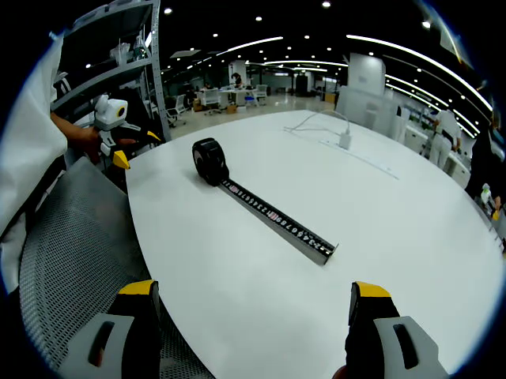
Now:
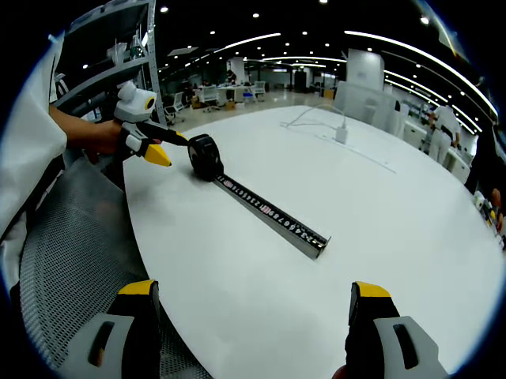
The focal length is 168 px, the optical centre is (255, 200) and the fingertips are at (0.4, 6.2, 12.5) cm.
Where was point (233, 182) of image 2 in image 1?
[239, 188]
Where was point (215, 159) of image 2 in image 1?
[221, 164]
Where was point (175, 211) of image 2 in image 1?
[178, 214]
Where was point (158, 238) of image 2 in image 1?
[160, 239]
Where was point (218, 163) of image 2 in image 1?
[224, 168]
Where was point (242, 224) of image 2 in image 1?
[246, 229]
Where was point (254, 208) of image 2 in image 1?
[261, 214]
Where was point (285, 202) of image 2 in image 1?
[292, 209]
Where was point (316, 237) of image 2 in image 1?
[323, 244]
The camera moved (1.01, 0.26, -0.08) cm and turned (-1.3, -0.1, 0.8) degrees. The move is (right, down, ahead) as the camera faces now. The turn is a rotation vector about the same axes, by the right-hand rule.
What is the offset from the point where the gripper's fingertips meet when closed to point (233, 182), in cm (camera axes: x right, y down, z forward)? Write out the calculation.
In image 1: (239, 188)
Lens distortion: small
Corrected for the turn = (239, 188) rotated by (1.3, 0.1, -0.8) degrees = (239, 184)
Disparity in x = 239 − 233 = 6 px, too small to triangulate
Depth by eye ≈ 30.0 cm
Right of the camera = (x − centre x) × depth ÷ focal length = (233 − 255) × 30.0 ÷ 168 = -3.9 cm
Down from the camera = (y − centre y) × depth ÷ focal length = (182 − 200) × 30.0 ÷ 168 = -3.2 cm
Offset = (right, down, depth) − fingertips = (-3.9, -3.2, 30.0) − (0.4, 6.2, 12.5) = (-4.3, -9.4, 17.5) cm
Between the fingers? no
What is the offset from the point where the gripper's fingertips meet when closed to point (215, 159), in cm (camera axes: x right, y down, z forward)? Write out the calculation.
In image 1: (221, 164)
Lens distortion: small
Corrected for the turn = (221, 164) rotated by (1.3, 0.1, -0.8) degrees = (221, 160)
Disparity in x = 221 − 215 = 6 px, too small to triangulate
Depth by eye ≈ 30.8 cm
Right of the camera ≈ -7.6 cm
Down from the camera ≈ -7.8 cm
Offset = (right, down, depth) − fingertips = (-7.6, -7.8, 30.8) − (0.4, 6.2, 12.5) = (-8.0, -14.0, 18.3) cm
Between the fingers? no
